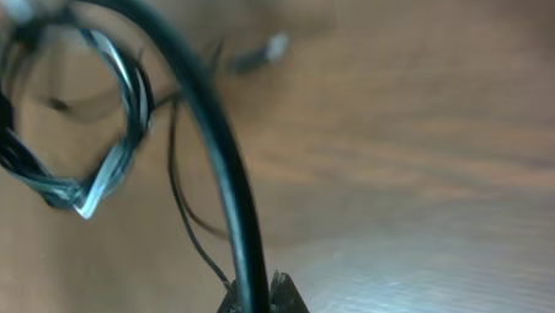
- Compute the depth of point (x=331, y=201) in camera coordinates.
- 0.307 metres
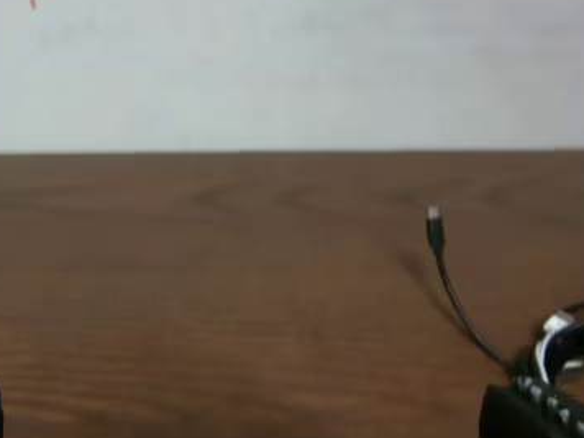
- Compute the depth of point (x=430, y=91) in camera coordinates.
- 0.598 metres
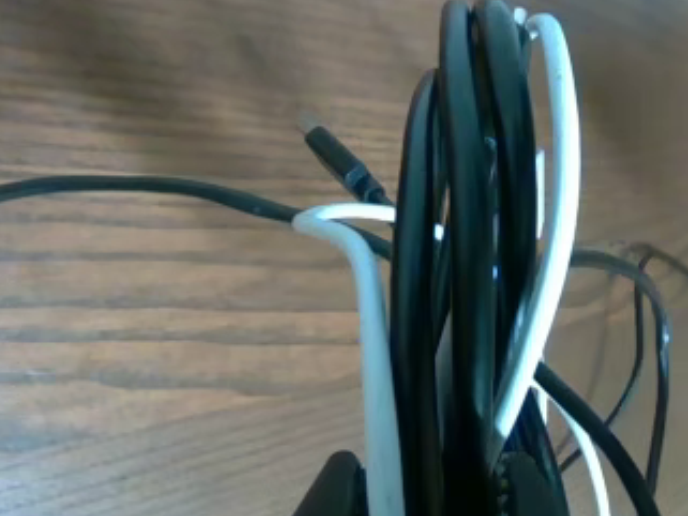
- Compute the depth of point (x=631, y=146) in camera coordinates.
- 0.461 metres
